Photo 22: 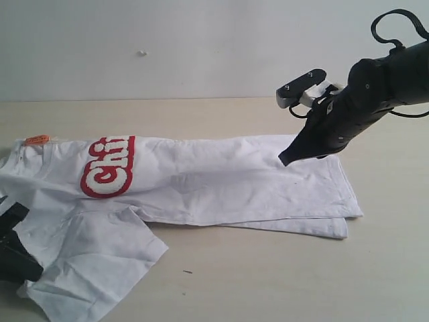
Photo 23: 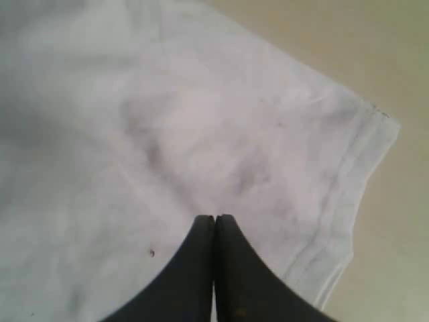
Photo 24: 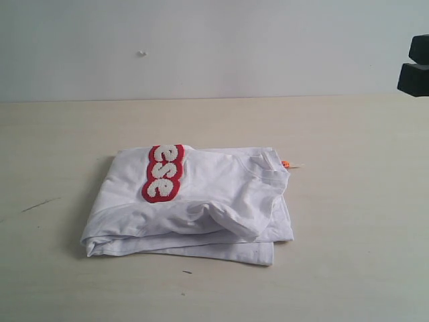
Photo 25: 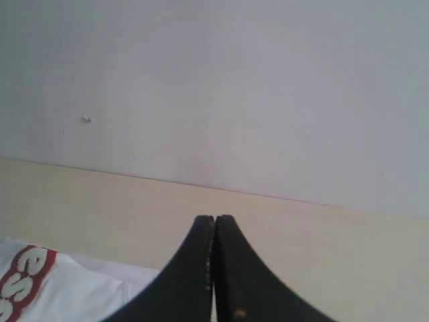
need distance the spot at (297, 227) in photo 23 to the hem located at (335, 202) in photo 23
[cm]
2.7
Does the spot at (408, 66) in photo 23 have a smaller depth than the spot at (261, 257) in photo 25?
yes
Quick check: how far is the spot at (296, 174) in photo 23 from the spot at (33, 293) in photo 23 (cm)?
14.7
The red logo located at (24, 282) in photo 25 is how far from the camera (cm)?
43.5
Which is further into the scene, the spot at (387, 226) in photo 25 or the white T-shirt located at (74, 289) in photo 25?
spot at (387, 226) in photo 25
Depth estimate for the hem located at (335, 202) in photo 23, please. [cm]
19.0
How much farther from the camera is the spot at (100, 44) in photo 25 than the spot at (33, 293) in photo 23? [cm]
37.2
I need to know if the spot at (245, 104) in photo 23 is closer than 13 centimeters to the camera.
no
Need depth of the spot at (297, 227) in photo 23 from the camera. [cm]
18.4
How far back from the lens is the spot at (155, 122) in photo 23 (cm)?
17.9
